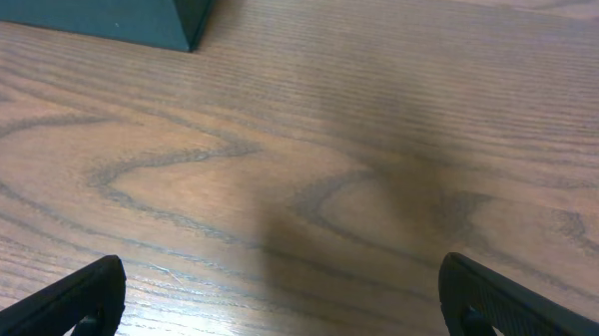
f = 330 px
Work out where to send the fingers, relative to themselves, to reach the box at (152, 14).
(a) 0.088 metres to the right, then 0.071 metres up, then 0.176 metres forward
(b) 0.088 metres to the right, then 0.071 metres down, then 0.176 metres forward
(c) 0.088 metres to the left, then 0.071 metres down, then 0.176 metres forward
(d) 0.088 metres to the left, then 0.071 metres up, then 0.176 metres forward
(d) 0.088 metres to the left, then 0.071 metres up, then 0.176 metres forward
